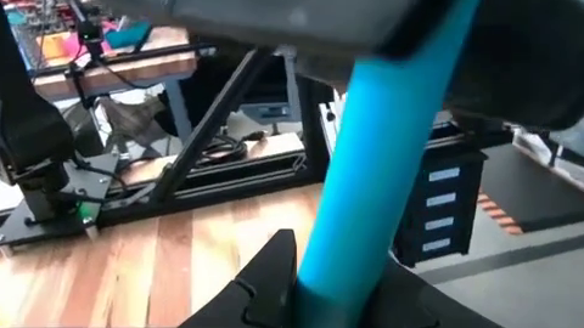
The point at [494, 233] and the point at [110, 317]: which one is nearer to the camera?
the point at [110, 317]
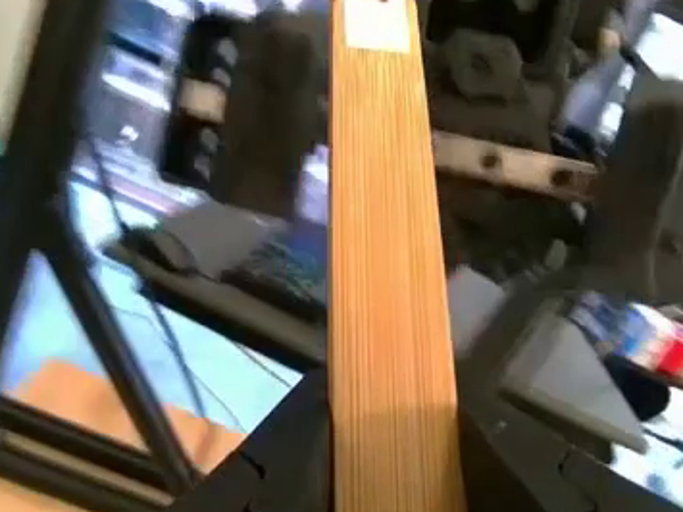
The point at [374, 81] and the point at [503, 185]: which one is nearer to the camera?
the point at [374, 81]
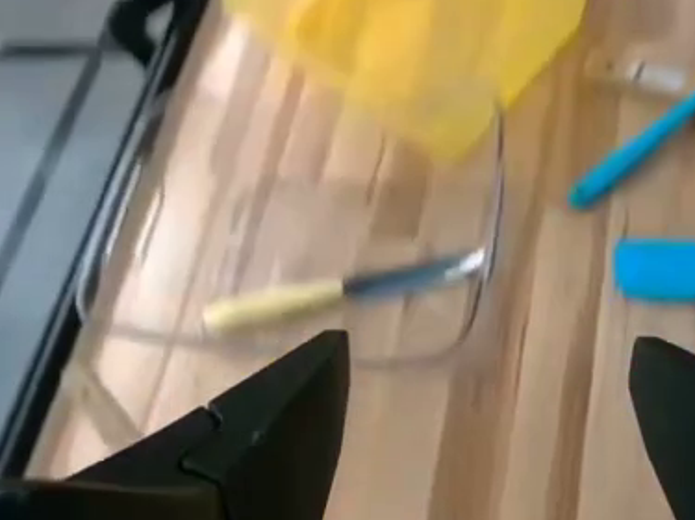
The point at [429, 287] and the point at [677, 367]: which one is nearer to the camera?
the point at [677, 367]
